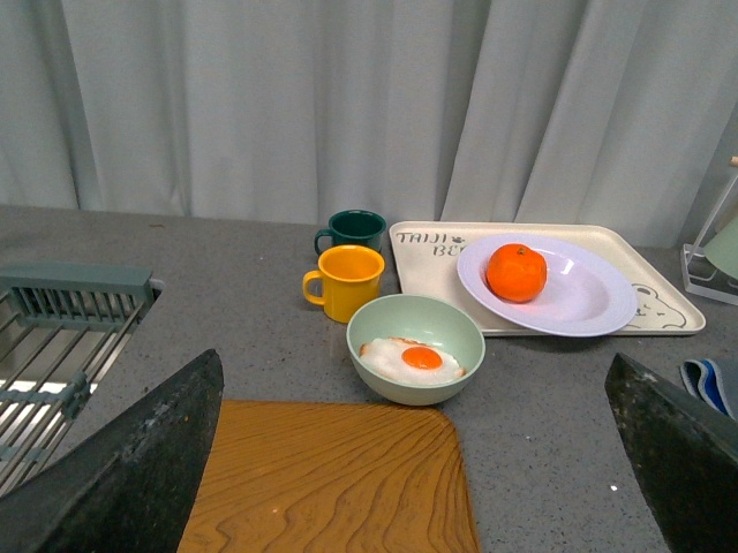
### Say how much deeper point (712, 179) sits than point (209, 501). In centimetres, please.
around 34.7 centimeters

### How far from the camera would you say point (480, 266) is? In centimetres, please.
around 62.9 centimeters

### how far away is point (81, 46) from point (195, 230)
In centimetres, please.
around 28.2 centimeters

### Compared with point (195, 230), is point (81, 46) closer to the camera? True or false?
true

### Quick one: depth of point (715, 265)? In centimetres, please.
around 61.5 centimeters

### what depth is point (578, 175) at
In centimetres, please.
around 69.4 centimeters

### How much distance lies between point (712, 179) and point (209, 501), point to point? In centimetres, please.
around 79.3 centimeters

